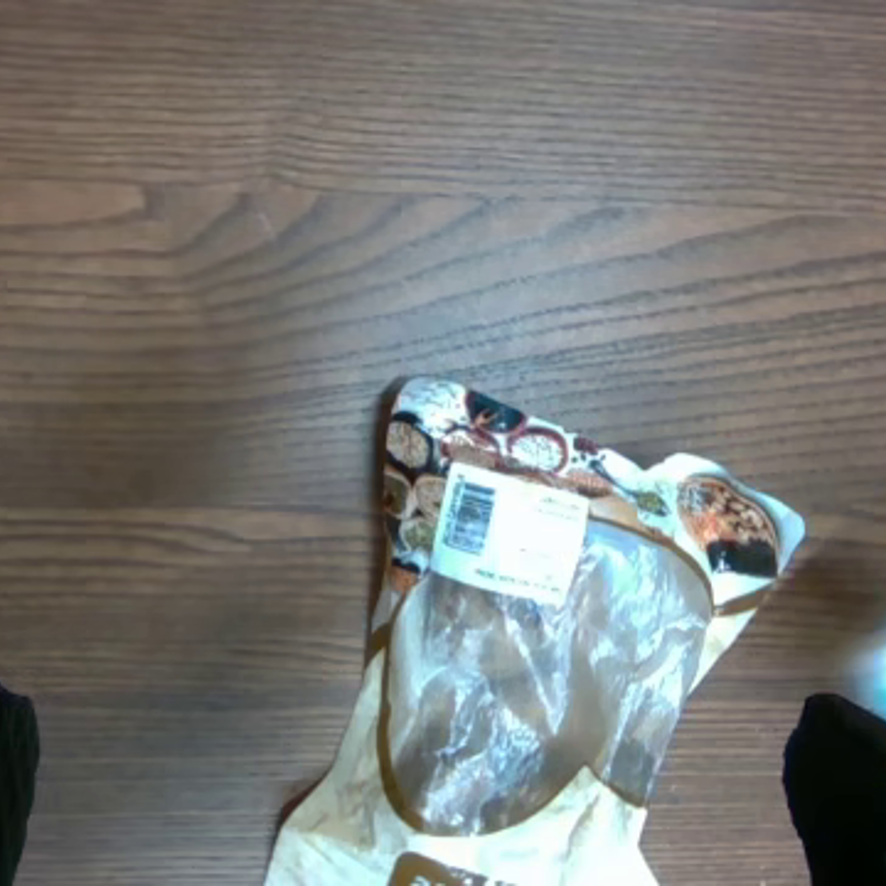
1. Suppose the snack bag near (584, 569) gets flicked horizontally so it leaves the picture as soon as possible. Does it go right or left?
right
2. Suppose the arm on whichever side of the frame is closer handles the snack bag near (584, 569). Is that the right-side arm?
yes
